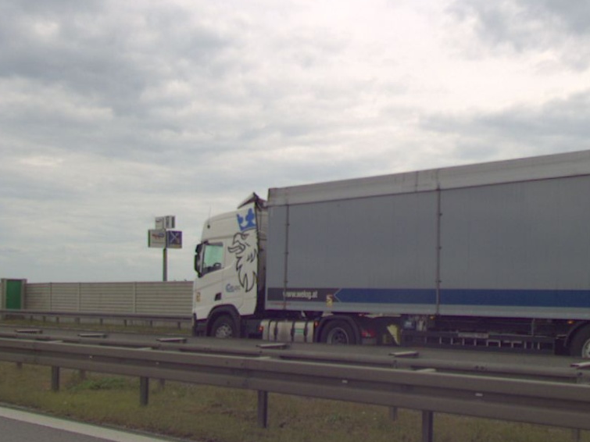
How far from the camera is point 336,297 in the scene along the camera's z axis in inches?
749

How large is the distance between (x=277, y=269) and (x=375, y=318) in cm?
287

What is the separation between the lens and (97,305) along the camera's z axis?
3995 cm

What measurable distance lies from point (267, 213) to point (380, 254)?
12.3 ft

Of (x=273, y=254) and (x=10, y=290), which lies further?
(x=10, y=290)

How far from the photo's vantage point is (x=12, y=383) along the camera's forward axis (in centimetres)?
1177

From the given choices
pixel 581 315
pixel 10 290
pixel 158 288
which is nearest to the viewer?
pixel 581 315

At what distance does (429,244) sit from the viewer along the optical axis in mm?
15436

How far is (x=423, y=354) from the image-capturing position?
829 centimetres

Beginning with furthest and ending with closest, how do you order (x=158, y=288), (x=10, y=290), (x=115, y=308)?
(x=10, y=290), (x=115, y=308), (x=158, y=288)

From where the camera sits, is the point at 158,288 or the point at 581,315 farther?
the point at 158,288

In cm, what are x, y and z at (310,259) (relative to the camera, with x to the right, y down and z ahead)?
(36, 85, 1753)

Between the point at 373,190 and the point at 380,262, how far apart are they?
152 centimetres

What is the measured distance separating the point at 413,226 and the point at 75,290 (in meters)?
29.5

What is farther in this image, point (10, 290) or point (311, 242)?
point (10, 290)

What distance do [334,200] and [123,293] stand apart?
2339 centimetres

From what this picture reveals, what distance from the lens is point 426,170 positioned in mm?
15711

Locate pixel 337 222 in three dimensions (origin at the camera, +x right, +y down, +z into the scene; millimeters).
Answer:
(1061, 51, 18889)

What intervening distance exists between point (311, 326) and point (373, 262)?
2.25 meters

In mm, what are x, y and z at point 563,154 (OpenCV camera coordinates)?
(4750, -1150, 13755)

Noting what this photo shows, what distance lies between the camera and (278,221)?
60.9 ft

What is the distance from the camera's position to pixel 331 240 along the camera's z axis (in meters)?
18.6

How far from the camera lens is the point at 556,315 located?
1350 cm
